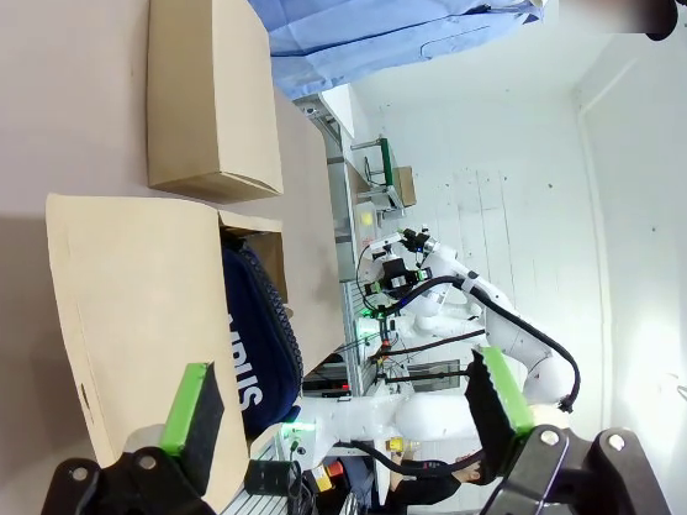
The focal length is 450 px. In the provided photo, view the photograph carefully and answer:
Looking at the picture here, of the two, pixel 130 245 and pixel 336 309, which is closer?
pixel 130 245

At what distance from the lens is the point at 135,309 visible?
0.864ft

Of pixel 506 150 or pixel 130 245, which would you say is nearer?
pixel 130 245

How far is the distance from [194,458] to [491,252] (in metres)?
3.471

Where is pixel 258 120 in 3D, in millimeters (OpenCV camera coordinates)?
(-99, -161, 504)

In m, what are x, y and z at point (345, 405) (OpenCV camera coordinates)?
(0.008, 0.362, 1.057)

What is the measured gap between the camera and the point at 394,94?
3445 mm

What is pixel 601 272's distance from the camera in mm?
3134

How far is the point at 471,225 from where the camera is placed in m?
3.399

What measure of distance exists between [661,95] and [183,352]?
9.200ft

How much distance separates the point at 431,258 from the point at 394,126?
2.742 meters

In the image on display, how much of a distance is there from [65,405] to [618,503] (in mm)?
352

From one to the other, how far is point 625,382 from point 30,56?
358.3 cm

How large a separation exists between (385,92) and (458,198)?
1.028 meters

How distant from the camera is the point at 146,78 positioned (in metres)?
0.426

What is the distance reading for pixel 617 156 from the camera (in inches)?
107.13

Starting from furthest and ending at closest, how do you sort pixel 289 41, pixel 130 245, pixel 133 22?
pixel 289 41, pixel 133 22, pixel 130 245

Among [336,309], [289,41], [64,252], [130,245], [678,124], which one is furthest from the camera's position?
[678,124]

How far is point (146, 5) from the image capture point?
1.378 ft

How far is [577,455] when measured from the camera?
0.288 ft

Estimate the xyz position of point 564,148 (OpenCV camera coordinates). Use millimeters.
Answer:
(1792, -867, 3251)

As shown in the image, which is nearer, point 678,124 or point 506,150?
point 678,124

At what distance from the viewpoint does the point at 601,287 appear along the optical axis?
314.1 cm
